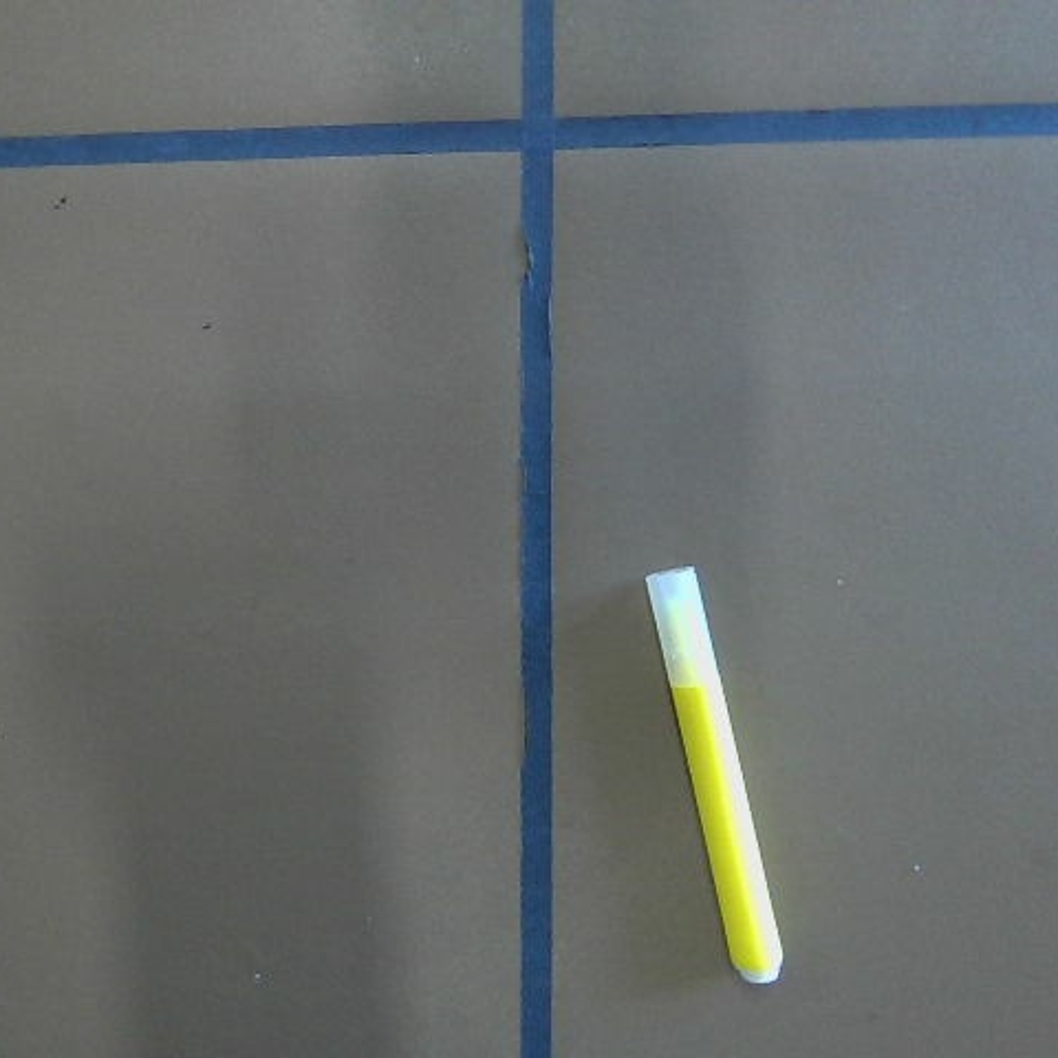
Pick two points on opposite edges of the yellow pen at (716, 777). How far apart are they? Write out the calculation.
Physical span ~ 13.6 cm
Endpoints: (670, 569), (762, 982)
Apparent span = sqrt((762 - 670)**2 + (982 - 569)**2) = 423 px
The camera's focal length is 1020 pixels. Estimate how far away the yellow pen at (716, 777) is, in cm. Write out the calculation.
Depth = focal length * physical span / apparent span = 1020 * 13.6 / 423 = 32.8 cm
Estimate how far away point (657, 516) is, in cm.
33.3
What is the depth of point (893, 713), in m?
0.329
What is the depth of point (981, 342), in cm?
32.5
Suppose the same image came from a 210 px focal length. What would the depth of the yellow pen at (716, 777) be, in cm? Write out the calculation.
Depth = focal length * physical span / apparent span = 210 * 13.6 / 423 = 6.8 cm
